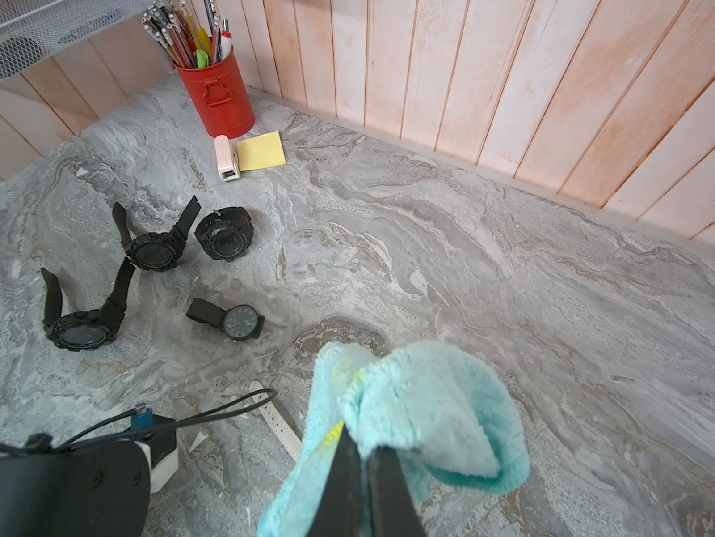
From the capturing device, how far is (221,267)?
1.376 feet

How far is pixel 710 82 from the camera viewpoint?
1.014 feet

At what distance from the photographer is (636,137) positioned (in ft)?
1.224

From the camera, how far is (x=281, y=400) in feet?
1.077

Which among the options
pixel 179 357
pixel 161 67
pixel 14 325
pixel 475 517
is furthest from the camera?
pixel 161 67

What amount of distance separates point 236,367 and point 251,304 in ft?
0.244

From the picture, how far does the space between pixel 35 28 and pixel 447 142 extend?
0.662 meters

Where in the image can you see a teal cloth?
(432,404)

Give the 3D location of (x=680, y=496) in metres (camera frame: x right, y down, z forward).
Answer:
(0.296, 0.193, 0.268)

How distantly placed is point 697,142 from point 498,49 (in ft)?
0.855

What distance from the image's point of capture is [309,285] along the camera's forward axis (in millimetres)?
397

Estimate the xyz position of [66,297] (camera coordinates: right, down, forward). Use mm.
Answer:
(-383, 36, 407)

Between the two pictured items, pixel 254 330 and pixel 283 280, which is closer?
pixel 254 330

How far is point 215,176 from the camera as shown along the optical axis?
51.0 cm

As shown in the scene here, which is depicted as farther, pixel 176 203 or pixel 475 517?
pixel 176 203

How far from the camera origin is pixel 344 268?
406 millimetres

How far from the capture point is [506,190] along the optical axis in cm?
45.9

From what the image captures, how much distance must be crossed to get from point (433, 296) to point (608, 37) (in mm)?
341
